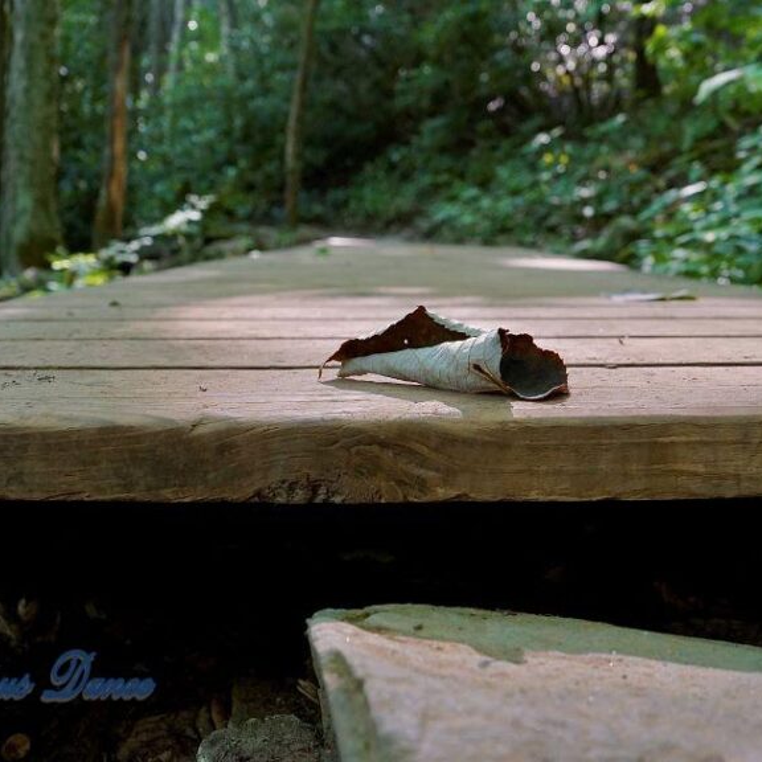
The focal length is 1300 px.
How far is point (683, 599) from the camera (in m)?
0.81
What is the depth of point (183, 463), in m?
0.66
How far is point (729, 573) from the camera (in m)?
0.82
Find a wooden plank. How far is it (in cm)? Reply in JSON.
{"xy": [367, 326], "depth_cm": 93.9}
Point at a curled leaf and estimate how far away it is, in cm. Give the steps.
Location: (455, 359)
Edge pixels: (339, 347), (566, 372)
Apparent size = √((566 - 339)² + (372 - 347)²) = 228 px
Physical size ≈ 12.6 cm
Depth = focal length × physical size / apparent size = 1300 × 12.6 / 228 = 71.8 cm
